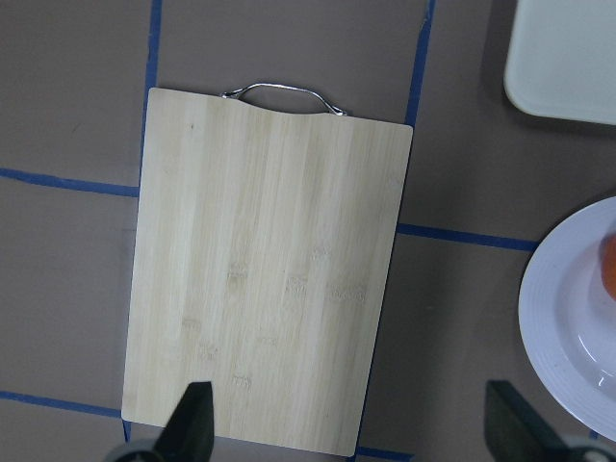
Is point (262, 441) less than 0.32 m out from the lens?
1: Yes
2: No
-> 2
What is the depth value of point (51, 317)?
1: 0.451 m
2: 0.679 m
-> 1
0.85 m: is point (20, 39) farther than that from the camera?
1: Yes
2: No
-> 2
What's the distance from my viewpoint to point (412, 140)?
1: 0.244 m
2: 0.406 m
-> 2
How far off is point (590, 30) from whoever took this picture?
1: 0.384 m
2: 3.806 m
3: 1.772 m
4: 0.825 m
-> 1
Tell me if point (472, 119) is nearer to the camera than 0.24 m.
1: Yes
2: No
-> 2
